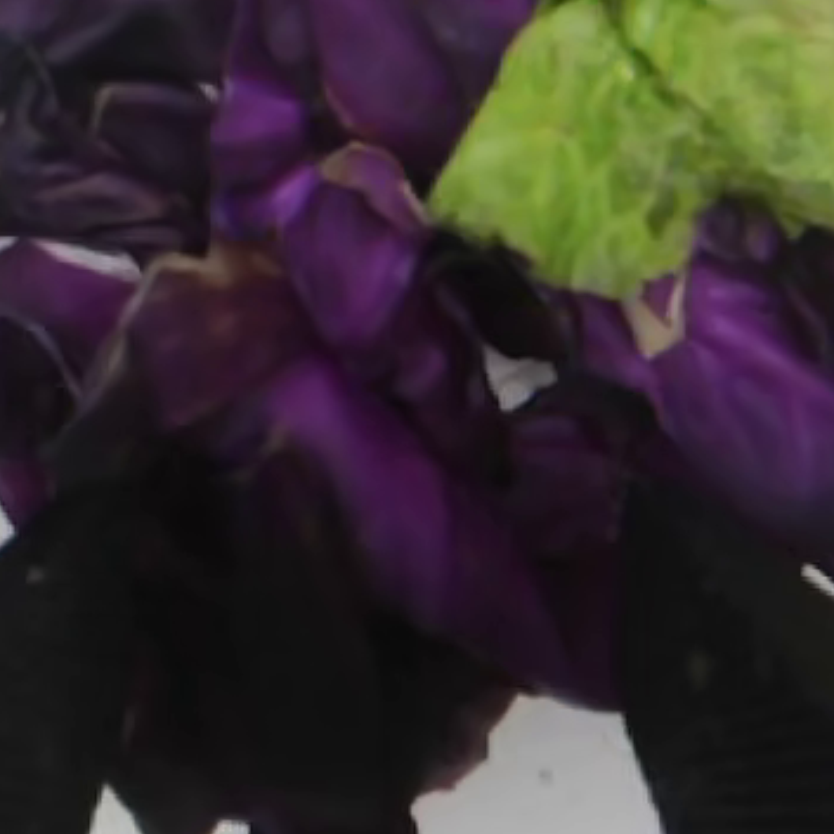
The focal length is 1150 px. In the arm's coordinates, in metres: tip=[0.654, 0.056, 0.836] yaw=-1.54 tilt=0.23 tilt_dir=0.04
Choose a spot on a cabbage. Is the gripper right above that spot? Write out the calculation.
Cabbage: pixel (322, 376)
Where the gripper would land: (378, 551)
Gap right in the image ≈ -0.006 m
Gap up in the image ≈ 0.018 m
Image right, in the arm's axes = (cos(yaw), sin(yaw)) = (cos(-1.54), sin(-1.54)) = (0.031, -1.000)
Image up, in the arm's axes = (-sin(yaw), cos(yaw)) = (1.000, 0.031)
Move = gap right × image right + gap up × image up = -0.006 × (0.031, -1.000) + 0.018 × (1.000, 0.031) = (0.018, 0.007) m
Goal = tip + move = (0.654, 0.056) + (0.018, 0.007) = (0.672, 0.063) m
Length of the move = √(0.018² + 0.007²) = 0.019 m
Lined up (within 0.02 m)? 0.019 < 0.02, so yes
